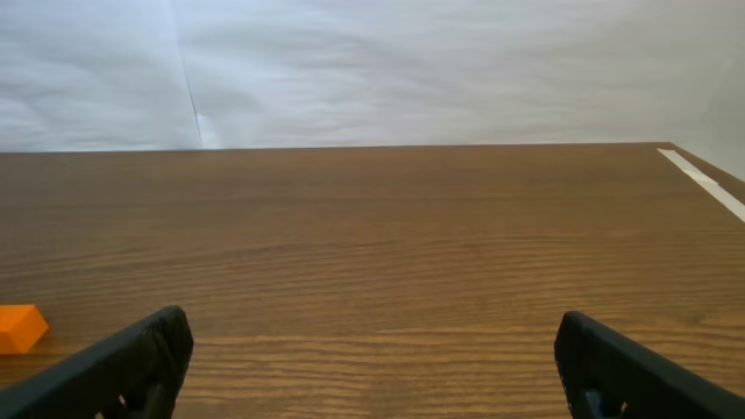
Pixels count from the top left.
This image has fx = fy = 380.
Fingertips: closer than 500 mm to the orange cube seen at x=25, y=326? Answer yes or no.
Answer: yes
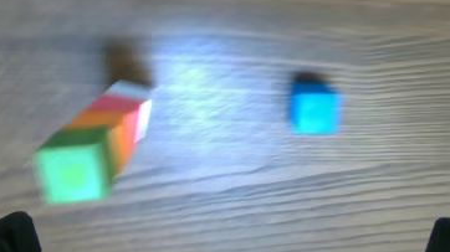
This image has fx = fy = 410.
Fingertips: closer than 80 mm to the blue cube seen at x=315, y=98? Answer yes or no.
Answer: no
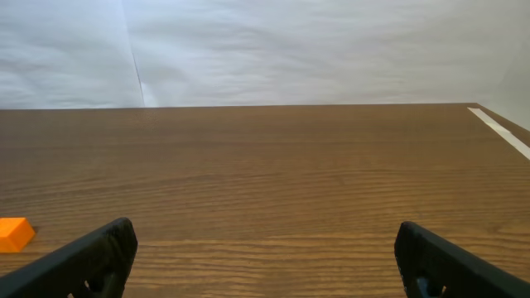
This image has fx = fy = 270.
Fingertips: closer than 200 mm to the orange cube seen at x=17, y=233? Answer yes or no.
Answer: no
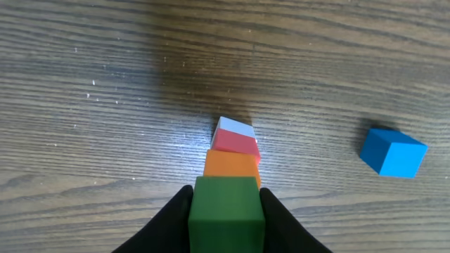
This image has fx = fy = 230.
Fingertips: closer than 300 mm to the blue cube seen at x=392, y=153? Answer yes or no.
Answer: yes
